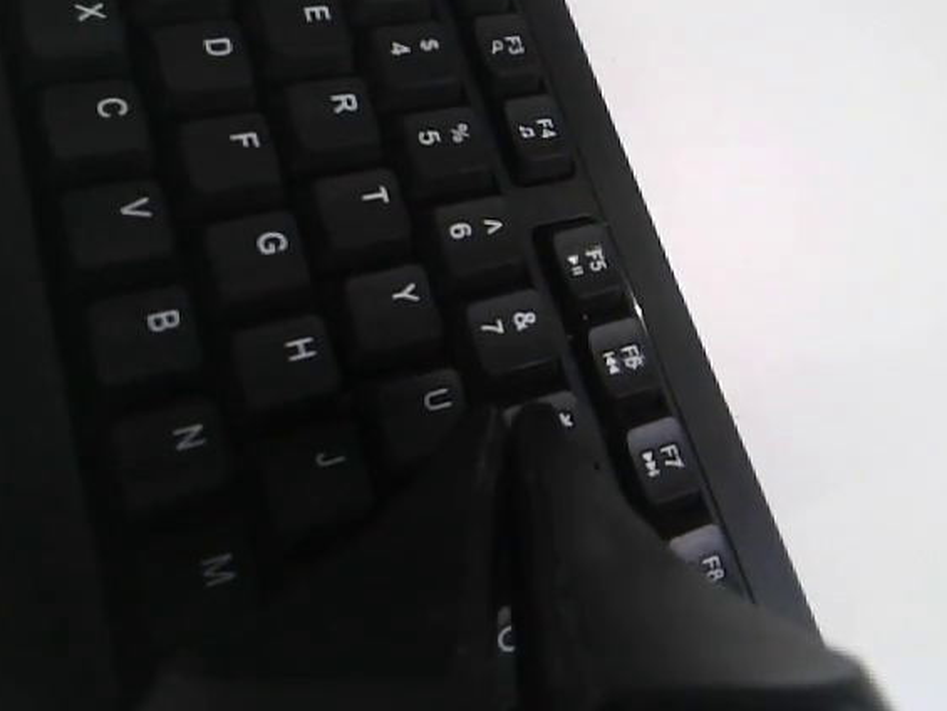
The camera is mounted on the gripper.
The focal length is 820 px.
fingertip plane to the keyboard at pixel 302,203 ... 3.9 cm.
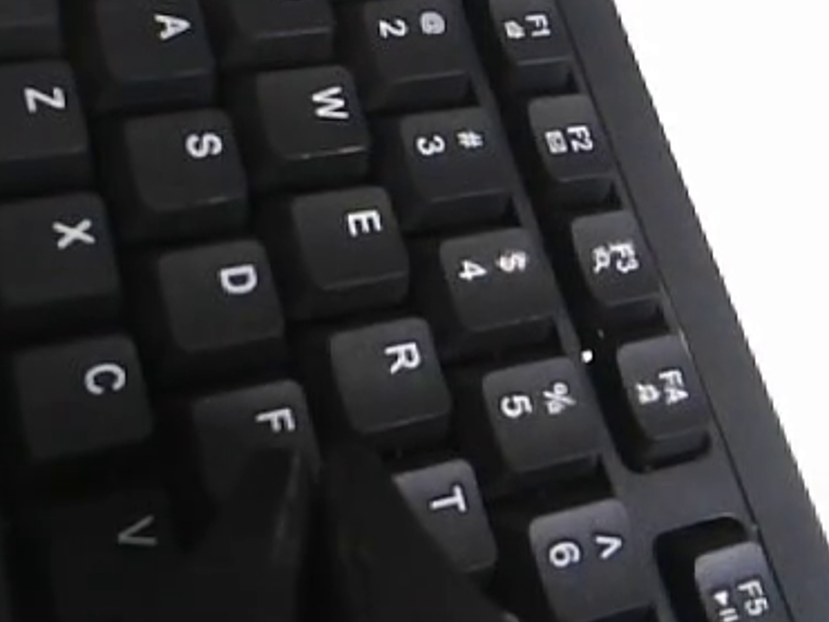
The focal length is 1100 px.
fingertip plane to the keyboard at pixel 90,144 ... 4.2 cm.
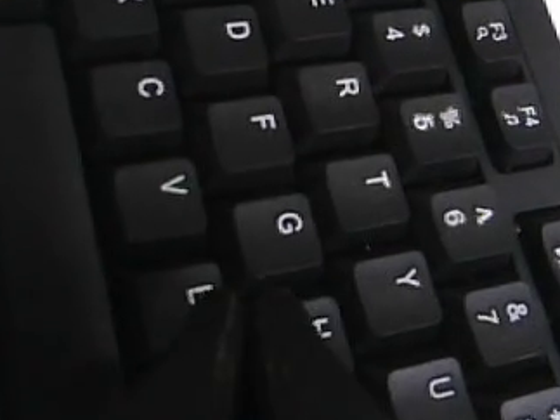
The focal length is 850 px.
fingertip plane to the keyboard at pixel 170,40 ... 5.6 cm.
